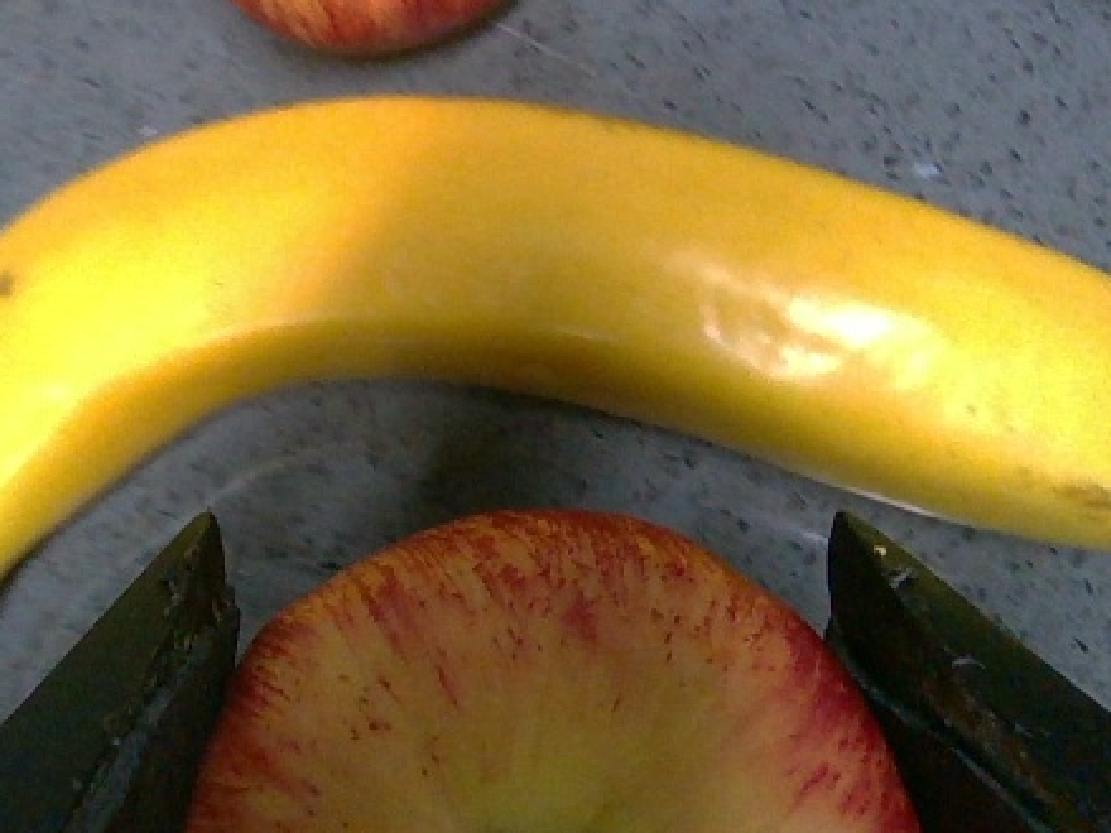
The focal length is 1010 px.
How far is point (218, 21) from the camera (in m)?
0.190
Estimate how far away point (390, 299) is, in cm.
12.8
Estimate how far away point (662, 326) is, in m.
0.123
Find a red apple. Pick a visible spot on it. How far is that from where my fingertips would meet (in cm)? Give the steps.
Where the fingertips would meet: at (504, 533), depth ≈ 10.2 cm
Red apple: at (559, 763), depth ≈ 7.4 cm
Ahead = object depth − fingertip depth = 7.4 − 10.2 = -2.8 cm
Right of the fingertips ≈ 0.2 cm
Down from the fingertips ≈ 1.1 cm
Total distance = √(ahead² + right² + down²) = √((-2.8)² + 0.2² + 1.1²) = 3.0 cm
